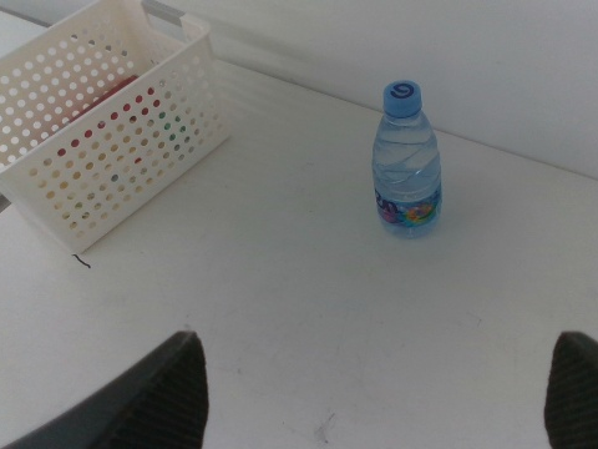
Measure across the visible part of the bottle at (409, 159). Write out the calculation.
Actual span: about 5.9 cm
Edges: (373, 159), (439, 159)
Apparent span = 439 - 373 = 66 px
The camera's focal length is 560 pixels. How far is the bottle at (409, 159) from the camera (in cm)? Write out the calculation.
Distance = focal length * actual span / apparent span = 560 * 5.9 / 66 = 50.1 cm
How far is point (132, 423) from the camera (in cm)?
8.5
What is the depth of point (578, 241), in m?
0.557
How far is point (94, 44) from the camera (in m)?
0.668
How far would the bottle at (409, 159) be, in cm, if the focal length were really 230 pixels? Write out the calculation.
Distance = focal length * actual span / apparent span = 230 * 5.9 / 66 = 20.6 cm
